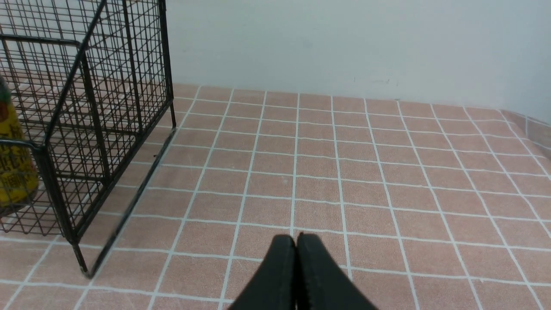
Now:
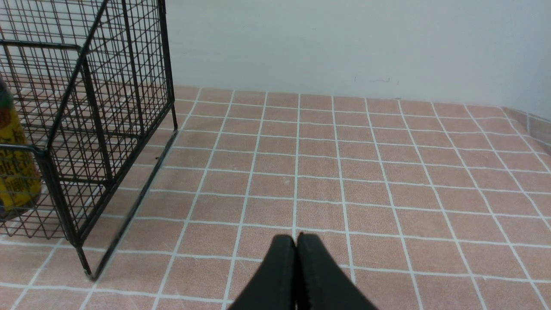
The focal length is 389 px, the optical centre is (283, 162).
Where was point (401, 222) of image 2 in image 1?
[399, 223]
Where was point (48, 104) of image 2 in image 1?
[46, 100]
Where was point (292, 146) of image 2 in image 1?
[291, 146]
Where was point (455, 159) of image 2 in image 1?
[453, 161]
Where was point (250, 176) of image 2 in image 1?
[248, 175]
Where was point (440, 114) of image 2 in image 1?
[439, 116]
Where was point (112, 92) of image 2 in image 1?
[110, 89]
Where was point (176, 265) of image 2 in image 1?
[173, 263]
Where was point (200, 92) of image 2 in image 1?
[199, 90]
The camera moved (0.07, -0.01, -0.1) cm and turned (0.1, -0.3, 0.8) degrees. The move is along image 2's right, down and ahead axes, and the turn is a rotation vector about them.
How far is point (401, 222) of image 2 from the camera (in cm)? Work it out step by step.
In image 1: (399, 223)
Lens distortion: small
Corrected for the turn = (399, 223) rotated by (-0.1, 0.3, -0.8) degrees = (402, 222)
Disparity in x = 402 - 401 = 1 px, too small to triangulate
Estimated depth ≈ 36.8 cm
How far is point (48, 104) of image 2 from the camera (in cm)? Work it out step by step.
In image 1: (46, 100)
Lens distortion: small
Corrected for the turn = (46, 100) rotated by (-0.1, 0.3, -0.8) degrees = (48, 104)
Disparity in x = 48 - 48 = 0 px, too small to triangulate
Estimated depth ≈ 49.9 cm
